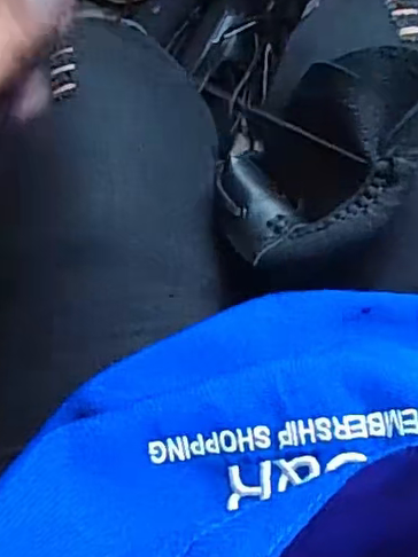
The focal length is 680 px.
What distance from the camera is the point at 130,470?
0.199m

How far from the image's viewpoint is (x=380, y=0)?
13.22 inches

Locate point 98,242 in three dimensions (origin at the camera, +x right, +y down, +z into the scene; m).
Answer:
(-0.056, -0.019, 0.345)

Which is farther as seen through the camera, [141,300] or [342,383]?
[141,300]

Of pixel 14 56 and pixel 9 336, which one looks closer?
pixel 14 56

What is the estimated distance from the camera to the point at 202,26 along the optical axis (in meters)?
0.709

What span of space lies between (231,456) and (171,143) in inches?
8.48

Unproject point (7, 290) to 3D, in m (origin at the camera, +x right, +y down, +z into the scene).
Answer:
(-0.105, 0.006, 0.362)

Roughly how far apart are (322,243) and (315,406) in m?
0.125

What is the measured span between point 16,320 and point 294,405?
0.207 meters

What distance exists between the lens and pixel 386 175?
0.952 ft

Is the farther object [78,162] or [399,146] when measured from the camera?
[78,162]

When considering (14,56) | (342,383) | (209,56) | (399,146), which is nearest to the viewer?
(342,383)

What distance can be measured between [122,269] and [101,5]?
563mm

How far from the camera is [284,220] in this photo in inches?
12.67

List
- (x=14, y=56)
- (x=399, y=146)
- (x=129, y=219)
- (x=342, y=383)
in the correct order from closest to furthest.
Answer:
(x=342, y=383) < (x=14, y=56) < (x=399, y=146) < (x=129, y=219)

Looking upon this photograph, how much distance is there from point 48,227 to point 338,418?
0.214 meters

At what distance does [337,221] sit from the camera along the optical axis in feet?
0.981

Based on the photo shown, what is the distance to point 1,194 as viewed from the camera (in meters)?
0.369

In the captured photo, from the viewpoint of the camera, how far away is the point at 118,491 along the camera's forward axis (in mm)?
194

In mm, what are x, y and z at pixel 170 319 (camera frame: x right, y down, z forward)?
(-20, 21, 352)

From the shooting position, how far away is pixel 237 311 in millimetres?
318

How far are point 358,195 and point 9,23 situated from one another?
0.517 feet
